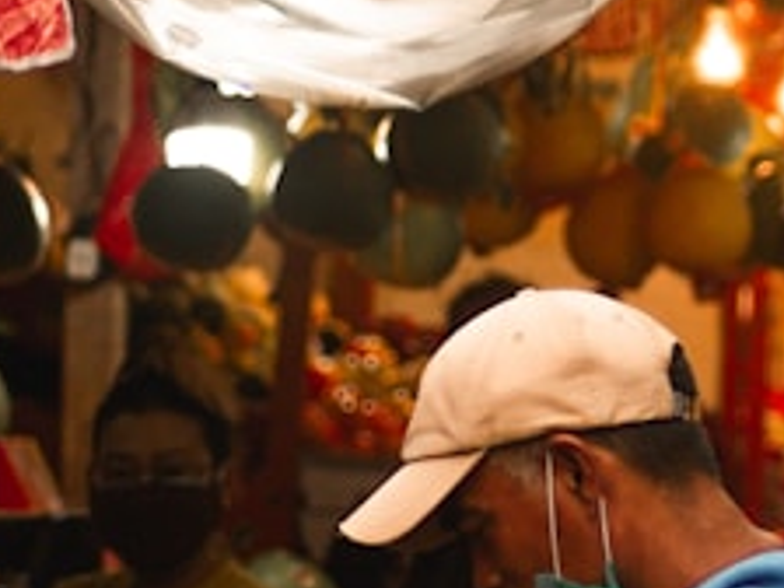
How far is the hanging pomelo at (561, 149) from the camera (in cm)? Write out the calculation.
Edge pixels: (562, 93), (562, 201)
True size: about 29.5 cm
Apparent size = 201 - 93 = 108 px
Focal length: about 2970 px
Distance from the camera = focal length * true size / apparent size = 2970 * 29.5 / 108 = 811.2 cm
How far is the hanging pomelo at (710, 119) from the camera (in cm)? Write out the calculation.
Edge pixels: (670, 121), (751, 121)
True size: about 23.0 cm
Apparent size = 751 - 670 = 81 px
Distance from the camera = focal length * true size / apparent size = 2970 * 23.0 / 81 = 843.3 cm
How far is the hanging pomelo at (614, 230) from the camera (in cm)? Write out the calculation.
Edge pixels: (614, 170), (614, 295)
True size: about 35.0 cm
Apparent size = 295 - 170 = 125 px
Distance from the camera = focal length * true size / apparent size = 2970 * 35.0 / 125 = 831.6 cm
